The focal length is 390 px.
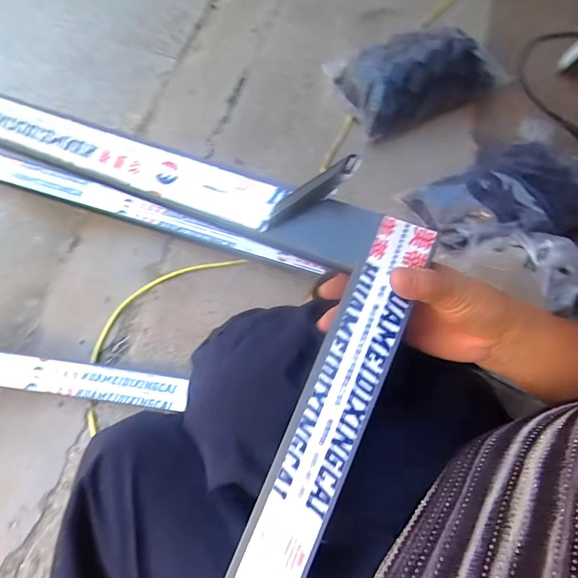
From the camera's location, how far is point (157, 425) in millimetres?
381

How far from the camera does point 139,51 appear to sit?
113.0 cm

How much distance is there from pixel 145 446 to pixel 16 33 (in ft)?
4.43

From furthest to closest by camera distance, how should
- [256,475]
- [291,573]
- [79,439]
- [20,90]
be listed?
[20,90] > [79,439] > [256,475] > [291,573]

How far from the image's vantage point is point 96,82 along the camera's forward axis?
3.341 feet

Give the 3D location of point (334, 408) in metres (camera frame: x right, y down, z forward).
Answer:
(0.032, 0.085, 0.276)

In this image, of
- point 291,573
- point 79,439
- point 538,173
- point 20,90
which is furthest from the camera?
point 20,90

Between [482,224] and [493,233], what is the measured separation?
29mm

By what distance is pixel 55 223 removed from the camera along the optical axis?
0.92 metres

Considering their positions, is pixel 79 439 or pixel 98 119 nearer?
pixel 79 439

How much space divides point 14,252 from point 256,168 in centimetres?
58.7

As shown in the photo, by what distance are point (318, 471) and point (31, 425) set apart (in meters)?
0.68

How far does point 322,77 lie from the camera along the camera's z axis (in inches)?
39.55

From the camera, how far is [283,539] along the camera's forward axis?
26.6 centimetres

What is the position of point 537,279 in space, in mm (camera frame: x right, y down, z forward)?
(465, -19, 729)

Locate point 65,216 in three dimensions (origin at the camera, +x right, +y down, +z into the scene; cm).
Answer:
(-51.3, -16.6, 89.6)

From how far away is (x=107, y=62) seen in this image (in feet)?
3.79

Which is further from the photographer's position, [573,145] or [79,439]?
[573,145]

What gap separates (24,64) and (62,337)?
0.76m

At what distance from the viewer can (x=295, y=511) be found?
26.8cm

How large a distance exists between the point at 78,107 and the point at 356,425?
1161 mm

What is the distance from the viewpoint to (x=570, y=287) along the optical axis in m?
0.74
